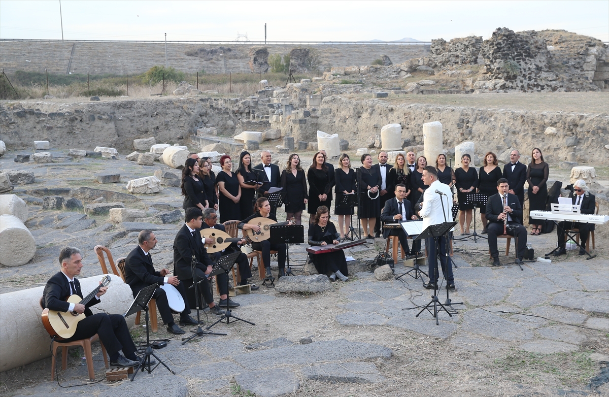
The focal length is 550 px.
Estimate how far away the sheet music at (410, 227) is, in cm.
810.9
